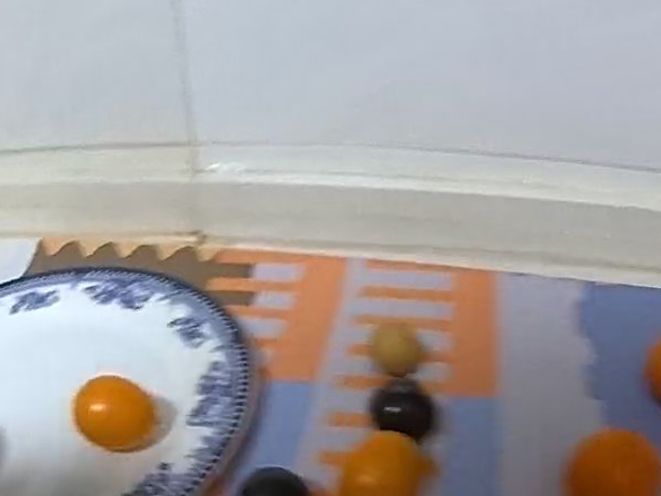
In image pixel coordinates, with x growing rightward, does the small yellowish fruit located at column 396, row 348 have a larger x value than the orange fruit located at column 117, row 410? yes
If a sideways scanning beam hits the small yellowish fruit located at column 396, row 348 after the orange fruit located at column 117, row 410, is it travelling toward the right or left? right
